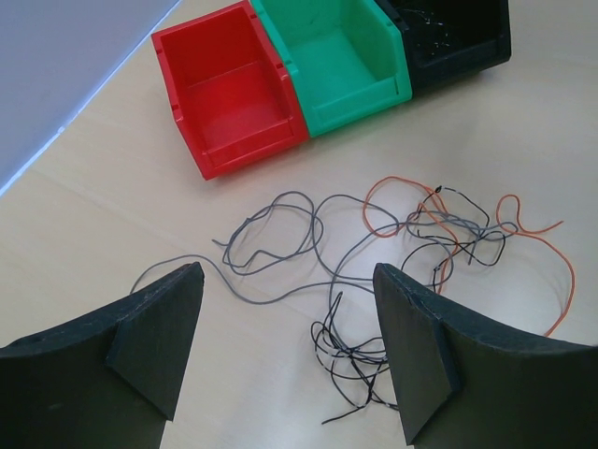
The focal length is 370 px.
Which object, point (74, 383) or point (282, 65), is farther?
point (282, 65)

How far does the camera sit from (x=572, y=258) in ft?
1.070

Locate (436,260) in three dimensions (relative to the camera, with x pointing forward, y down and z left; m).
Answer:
(0.342, 0.029, -0.127)

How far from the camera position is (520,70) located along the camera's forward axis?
16.61 inches

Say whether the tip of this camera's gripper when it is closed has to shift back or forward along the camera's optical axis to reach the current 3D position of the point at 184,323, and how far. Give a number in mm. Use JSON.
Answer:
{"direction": "back", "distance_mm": 22}

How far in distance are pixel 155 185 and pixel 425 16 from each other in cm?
40.4

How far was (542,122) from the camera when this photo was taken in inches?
15.32

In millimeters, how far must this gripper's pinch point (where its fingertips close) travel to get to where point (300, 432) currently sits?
210

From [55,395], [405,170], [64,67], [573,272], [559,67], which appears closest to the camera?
[55,395]

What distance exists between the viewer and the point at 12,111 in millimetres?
426

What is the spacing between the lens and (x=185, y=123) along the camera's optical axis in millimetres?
355

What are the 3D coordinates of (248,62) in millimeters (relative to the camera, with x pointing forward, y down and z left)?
(471, -217, 70)

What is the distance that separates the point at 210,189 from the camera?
0.407 meters

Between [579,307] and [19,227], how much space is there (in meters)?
0.578

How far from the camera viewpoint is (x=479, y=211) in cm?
35.6

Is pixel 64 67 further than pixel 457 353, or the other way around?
pixel 64 67

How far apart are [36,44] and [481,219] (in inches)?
20.79

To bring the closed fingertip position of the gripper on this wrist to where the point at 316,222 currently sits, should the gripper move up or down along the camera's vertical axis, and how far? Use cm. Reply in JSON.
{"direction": "up", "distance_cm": 2.4}

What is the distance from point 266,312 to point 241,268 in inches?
2.04

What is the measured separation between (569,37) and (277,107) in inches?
14.08

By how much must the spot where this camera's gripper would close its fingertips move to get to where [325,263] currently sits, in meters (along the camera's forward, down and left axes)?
(0.205, 0.016, -0.029)

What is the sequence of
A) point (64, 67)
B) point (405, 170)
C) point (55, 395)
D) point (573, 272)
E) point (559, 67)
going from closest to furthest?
point (55, 395)
point (573, 272)
point (405, 170)
point (559, 67)
point (64, 67)

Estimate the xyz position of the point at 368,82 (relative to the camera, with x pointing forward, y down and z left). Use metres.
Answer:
(0.439, -0.177, -0.081)

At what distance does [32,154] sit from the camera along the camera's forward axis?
462 millimetres

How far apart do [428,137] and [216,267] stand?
0.266 m

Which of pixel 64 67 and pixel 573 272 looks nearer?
pixel 573 272

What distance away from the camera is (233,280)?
1.177 ft
